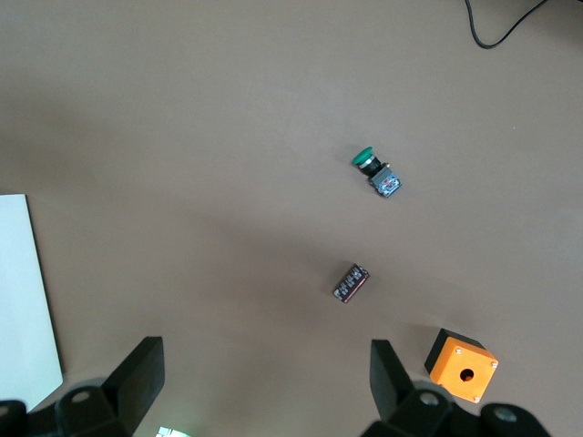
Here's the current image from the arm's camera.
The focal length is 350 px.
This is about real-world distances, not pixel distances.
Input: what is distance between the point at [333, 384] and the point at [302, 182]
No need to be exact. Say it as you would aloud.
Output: Three hundred sixty millimetres.
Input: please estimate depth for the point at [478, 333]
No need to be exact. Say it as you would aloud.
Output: Five hundred ninety-three millimetres.
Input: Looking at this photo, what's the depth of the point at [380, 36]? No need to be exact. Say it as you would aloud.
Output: Five hundred thirty-eight millimetres.
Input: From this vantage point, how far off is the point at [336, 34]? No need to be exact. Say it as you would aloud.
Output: Five hundred forty-one millimetres.
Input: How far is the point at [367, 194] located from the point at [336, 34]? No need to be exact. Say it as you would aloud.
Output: Two hundred fifty-three millimetres.
